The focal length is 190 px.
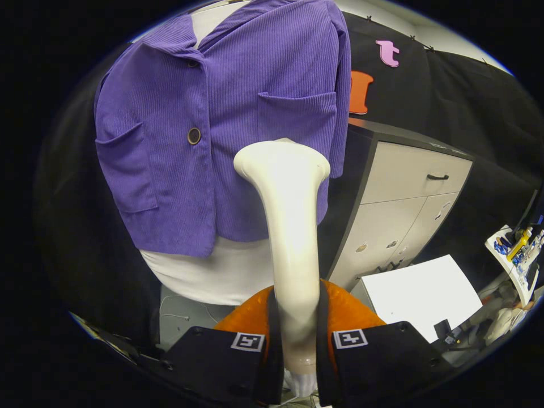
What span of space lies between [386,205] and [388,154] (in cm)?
15.3

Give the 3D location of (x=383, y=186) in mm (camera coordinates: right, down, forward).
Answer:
(226, -45, 330)

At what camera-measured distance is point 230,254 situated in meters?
0.290

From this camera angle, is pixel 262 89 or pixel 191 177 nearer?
pixel 262 89

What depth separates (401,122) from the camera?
0.846 m

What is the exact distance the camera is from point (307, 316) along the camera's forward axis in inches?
3.71

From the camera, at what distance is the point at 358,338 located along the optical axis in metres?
0.053

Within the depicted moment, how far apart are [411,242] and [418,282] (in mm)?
191

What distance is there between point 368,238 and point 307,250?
0.413 metres

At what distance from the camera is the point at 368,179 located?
312 millimetres

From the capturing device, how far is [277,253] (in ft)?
0.381

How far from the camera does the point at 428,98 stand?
70.5 cm

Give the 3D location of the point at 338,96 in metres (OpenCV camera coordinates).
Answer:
(0.093, -0.193, 0.228)

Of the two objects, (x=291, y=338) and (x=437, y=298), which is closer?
(x=291, y=338)

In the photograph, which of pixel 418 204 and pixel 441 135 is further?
pixel 441 135

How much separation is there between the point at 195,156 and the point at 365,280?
634 mm

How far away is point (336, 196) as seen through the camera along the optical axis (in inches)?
15.68
